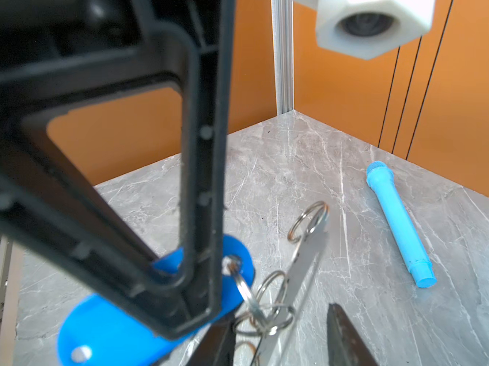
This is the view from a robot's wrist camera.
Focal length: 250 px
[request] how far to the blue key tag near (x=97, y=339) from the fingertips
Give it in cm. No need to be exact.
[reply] ~6 cm.
